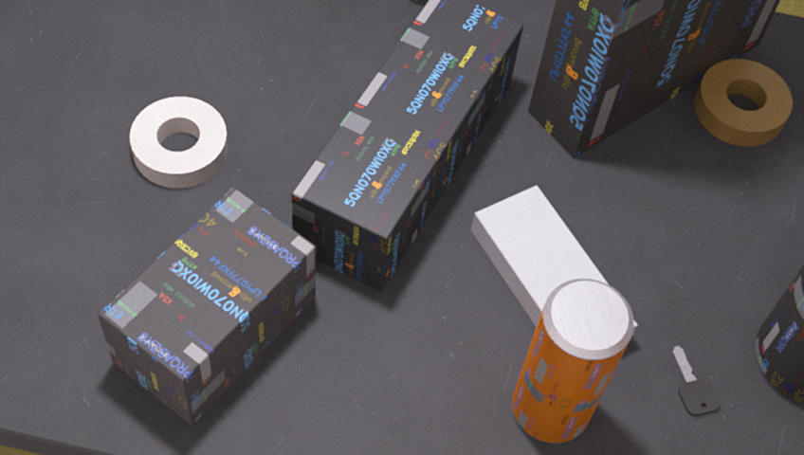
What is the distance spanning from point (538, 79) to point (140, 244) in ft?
1.038

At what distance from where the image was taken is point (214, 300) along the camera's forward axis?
760 mm

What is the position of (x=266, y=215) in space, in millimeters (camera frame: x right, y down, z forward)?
(-89, -8, 796)

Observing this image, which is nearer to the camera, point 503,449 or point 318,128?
point 503,449

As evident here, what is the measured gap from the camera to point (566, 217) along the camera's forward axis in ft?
2.934

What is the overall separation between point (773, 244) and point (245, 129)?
40.3 centimetres

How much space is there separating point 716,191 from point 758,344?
13.6cm

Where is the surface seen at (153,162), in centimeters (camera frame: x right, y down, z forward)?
(-18.0, -4.7, 87.3)

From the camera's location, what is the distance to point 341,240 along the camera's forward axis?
820 millimetres

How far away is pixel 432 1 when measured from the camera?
0.901 meters

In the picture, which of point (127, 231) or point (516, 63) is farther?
point (516, 63)

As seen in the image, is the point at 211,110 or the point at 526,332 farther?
the point at 211,110

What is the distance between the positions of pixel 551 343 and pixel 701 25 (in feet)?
1.035

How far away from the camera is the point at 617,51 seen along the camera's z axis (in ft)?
2.711

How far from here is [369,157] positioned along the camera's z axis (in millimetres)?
822

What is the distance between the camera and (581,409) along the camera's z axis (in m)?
0.752

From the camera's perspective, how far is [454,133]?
839 mm
